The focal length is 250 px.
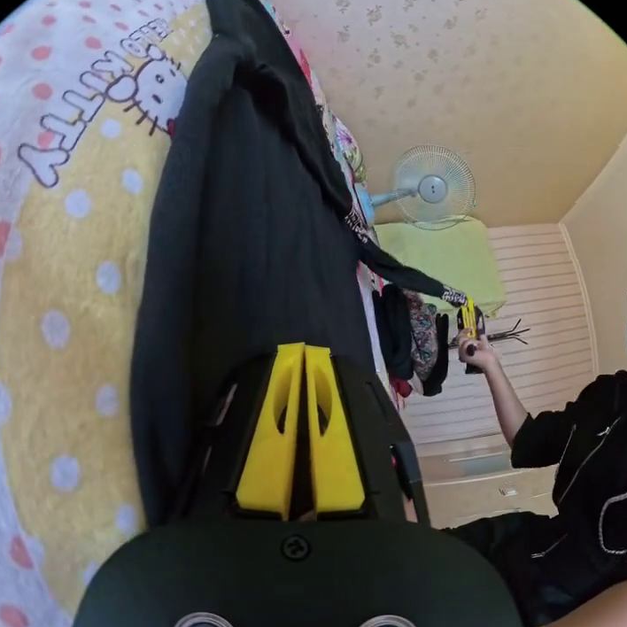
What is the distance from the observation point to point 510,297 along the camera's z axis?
211.1cm

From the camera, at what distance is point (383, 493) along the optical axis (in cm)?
5.6

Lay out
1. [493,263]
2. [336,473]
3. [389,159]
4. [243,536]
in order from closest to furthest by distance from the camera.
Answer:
[243,536], [336,473], [389,159], [493,263]

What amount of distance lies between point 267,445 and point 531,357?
116.18 inches

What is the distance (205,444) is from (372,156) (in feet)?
5.567

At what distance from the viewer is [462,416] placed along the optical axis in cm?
209.1

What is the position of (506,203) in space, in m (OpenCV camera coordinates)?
(1.778, -1.101, 1.836)

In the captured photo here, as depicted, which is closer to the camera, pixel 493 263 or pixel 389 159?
pixel 389 159

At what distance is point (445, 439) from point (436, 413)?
1.044 feet

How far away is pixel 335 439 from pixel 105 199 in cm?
9.3

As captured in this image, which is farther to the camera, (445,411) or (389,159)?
(445,411)

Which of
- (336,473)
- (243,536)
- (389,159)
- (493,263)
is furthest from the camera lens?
(493,263)

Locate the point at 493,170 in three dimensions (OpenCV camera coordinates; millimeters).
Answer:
(1343, -1136, 1456)

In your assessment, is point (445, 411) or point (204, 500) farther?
point (445, 411)

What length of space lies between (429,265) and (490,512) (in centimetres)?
191.3

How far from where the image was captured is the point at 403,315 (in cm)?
71.6

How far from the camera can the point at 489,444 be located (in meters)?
1.945

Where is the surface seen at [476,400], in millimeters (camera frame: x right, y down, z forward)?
(1633, 807, 2076)

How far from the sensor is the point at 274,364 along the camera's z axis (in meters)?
0.106

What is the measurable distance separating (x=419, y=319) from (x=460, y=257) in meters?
1.709

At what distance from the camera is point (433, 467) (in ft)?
6.257

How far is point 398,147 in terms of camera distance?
1304mm

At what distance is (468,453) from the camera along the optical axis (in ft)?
6.426
